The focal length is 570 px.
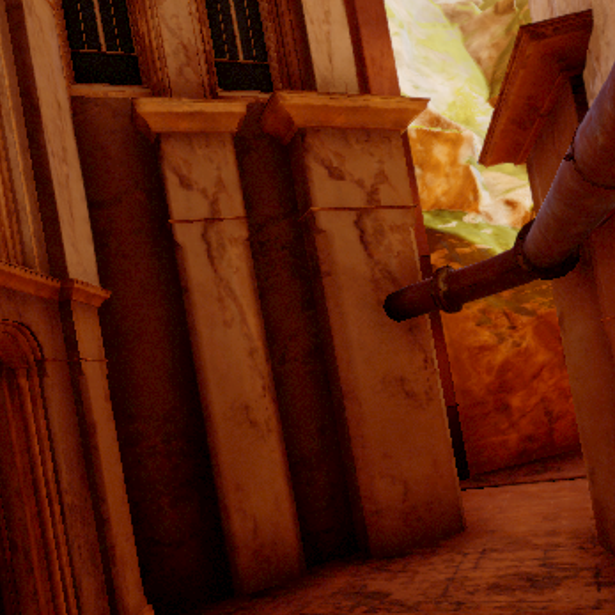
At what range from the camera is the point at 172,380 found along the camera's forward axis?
8.88 metres

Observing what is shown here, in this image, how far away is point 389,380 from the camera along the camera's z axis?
30.8ft

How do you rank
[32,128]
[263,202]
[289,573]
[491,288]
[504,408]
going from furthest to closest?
[504,408]
[263,202]
[289,573]
[491,288]
[32,128]

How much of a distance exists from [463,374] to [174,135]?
9.33 metres

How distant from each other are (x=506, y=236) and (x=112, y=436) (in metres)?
14.3

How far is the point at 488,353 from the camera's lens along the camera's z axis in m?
14.8

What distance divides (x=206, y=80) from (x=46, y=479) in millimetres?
6747

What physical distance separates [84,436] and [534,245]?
18.3ft

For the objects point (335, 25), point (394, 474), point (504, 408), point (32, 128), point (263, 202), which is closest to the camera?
point (32, 128)

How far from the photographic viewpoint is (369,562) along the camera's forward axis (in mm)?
8559

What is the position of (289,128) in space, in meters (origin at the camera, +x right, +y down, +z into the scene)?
(-0.26, -2.87, 9.85)

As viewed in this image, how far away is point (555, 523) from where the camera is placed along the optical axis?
8.72 m

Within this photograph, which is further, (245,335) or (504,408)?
(504,408)

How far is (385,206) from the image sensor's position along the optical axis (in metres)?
9.97

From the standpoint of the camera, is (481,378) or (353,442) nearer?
(353,442)

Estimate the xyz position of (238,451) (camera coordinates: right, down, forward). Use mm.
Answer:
(-1052, 2242, 8602)

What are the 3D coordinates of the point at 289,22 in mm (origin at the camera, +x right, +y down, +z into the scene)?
(-262, -4854, 10619)

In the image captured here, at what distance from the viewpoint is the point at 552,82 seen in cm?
638

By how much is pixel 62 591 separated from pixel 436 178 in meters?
16.2

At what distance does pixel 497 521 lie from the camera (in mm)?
9457

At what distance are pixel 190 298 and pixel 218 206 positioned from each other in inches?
61.1

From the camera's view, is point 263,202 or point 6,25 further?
point 263,202

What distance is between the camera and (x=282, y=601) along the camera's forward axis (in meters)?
7.58
